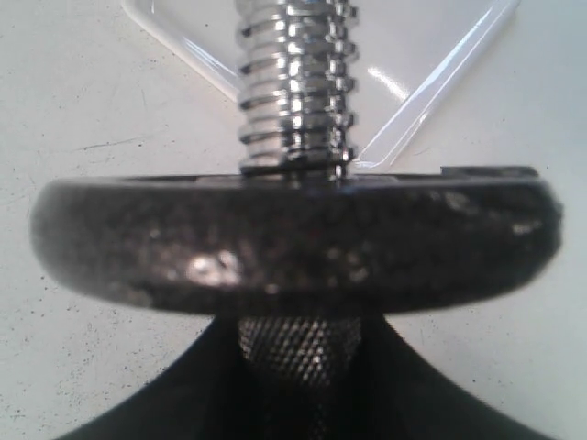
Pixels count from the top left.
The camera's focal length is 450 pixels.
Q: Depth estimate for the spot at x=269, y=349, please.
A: 8.4 cm
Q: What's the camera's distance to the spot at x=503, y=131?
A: 29.8 cm
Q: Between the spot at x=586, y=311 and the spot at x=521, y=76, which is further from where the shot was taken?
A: the spot at x=521, y=76
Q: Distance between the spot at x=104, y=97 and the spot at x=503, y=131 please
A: 24.5 cm
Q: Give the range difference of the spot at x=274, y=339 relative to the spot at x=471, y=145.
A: -20.3 cm
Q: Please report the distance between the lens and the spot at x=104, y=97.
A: 24.1 cm
